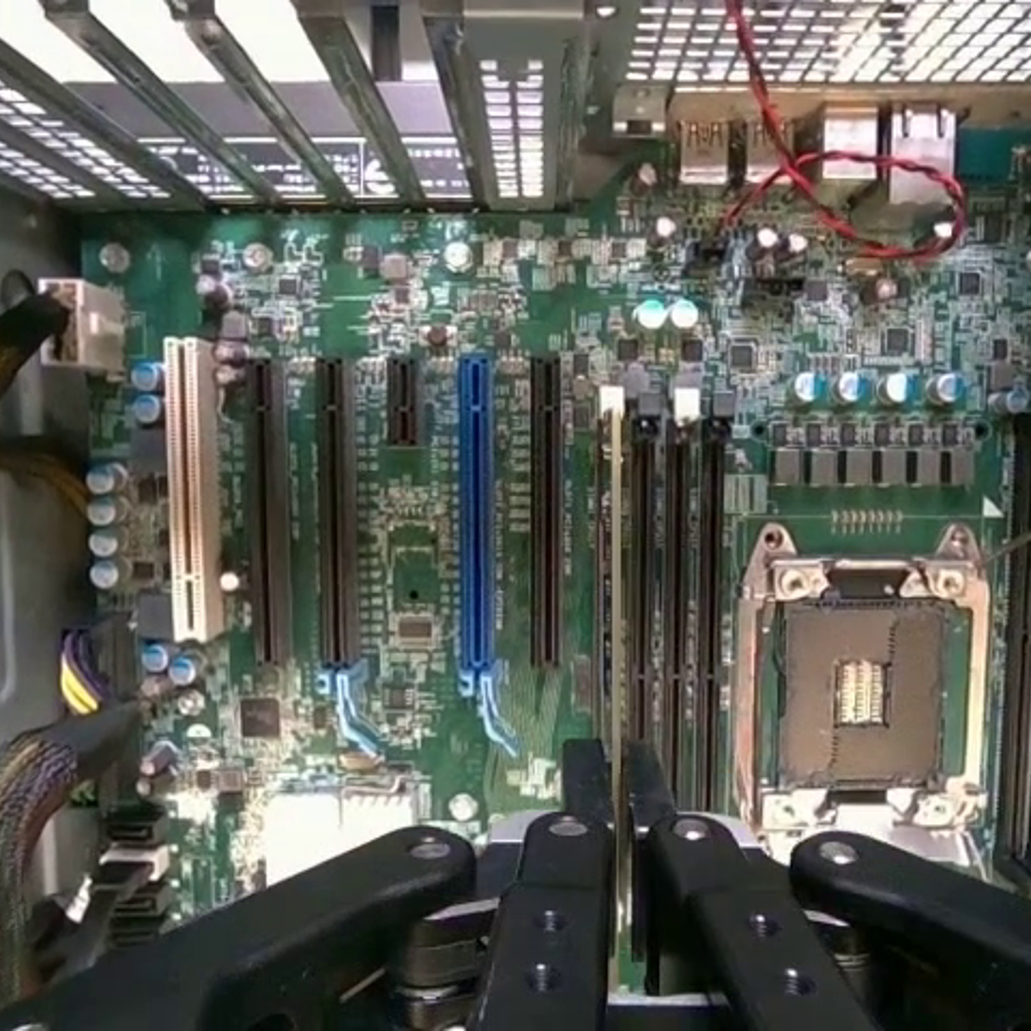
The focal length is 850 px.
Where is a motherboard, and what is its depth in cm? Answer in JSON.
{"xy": [469, 492], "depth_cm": 24.1}
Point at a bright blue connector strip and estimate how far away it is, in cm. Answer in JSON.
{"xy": [480, 677], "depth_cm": 24.0}
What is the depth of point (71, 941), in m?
0.240
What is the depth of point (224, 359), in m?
0.235
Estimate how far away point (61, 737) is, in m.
0.185
